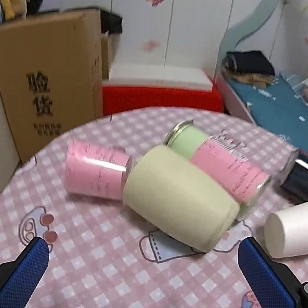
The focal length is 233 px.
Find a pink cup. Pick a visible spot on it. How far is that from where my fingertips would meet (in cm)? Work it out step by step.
Where the fingertips would meet: pixel (143, 233), depth ≈ 13.1 cm
Pink cup: pixel (96, 175), depth ≈ 24.6 cm
Ahead = object depth - fingertip depth = 24.6 - 13.1 = 11.5 cm
Right of the fingertips ≈ -5.0 cm
Down from the fingertips ≈ -3.2 cm
Distance = √(ahead² + right² + down²) = √(11.5² + (-5.0)² + (-3.2)²) = 12.9 cm
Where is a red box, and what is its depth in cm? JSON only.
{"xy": [162, 99], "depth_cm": 131.0}
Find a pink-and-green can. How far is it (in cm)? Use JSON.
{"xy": [219, 164], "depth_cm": 25.1}
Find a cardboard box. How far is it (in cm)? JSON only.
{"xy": [48, 81], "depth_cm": 87.2}
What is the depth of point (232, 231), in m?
0.259
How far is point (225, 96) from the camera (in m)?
1.380
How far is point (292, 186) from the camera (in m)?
0.278
